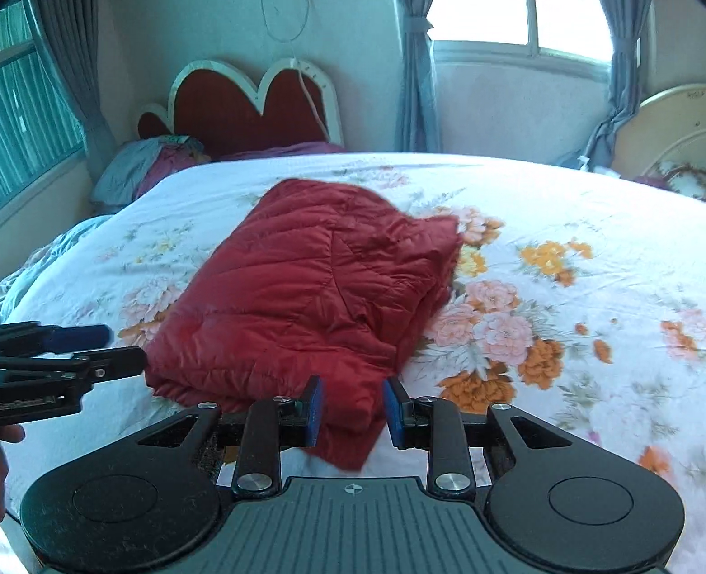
Question: depth of the surface at (600, 156)
A: 103.9 centimetres
B: 63.5 centimetres
Answer: A

Question: How far is the surface at (354, 121) away from the surface at (600, 156)?
A: 110.1 centimetres
B: 53.5 centimetres
Answer: A

Question: distance camera the surface at (532, 294)
A: 53.1 centimetres
B: 17.7 centimetres
C: 91.9 centimetres
D: 30.7 centimetres
Answer: D

Question: What's the depth to the surface at (253, 40)?
A: 71.8 centimetres
B: 219.3 centimetres
C: 125.5 centimetres
D: 41.1 centimetres
Answer: C

Question: How far is the surface at (354, 121) from where the picture was taken?
A: 17.8 centimetres
B: 143.7 centimetres
C: 71.6 centimetres
D: 35.7 centimetres
Answer: B

Question: Quick one: depth of the surface at (564, 109)?
A: 107.8 centimetres
B: 384.1 centimetres
C: 203.5 centimetres
D: 57.1 centimetres
Answer: A

Question: How far is the surface at (564, 109) from the surface at (532, 294)?
A: 129.7 centimetres
B: 214.8 centimetres
Answer: A

